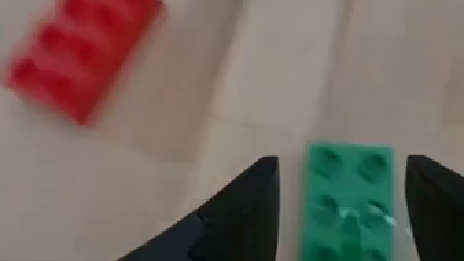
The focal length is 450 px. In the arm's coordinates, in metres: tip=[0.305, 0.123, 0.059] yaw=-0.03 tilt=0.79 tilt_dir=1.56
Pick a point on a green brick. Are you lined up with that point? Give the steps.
Green brick: at (346, 257)
Going straight down, the gripper lands at: (336, 193)
Gap right in the picture ≈ 0.003 m
Gap up in the picture ≈ -0.017 m
Picture right, in the arm's axes = (cos(yaw), sin(yaw)) = (cos(-0.03), sin(-0.03)) = (1.000, -0.030)
Picture up, in the arm's axes = (-sin(yaw), cos(yaw)) = (0.030, 1.000)
Move = gap right · picture right + gap up · picture up = 0.003 · (1.000, -0.030) + (-0.017) · (0.030, 1.000) = (0.002, -0.017) m
New position = tip + move = (0.305, 0.123) + (0.002, -0.017) = (0.307, 0.106) m
Length of the move = √(0.002² + (-0.017)²) = 0.017 m
Lined up (within 0.02 m)? 0.017 < 0.02, so yes
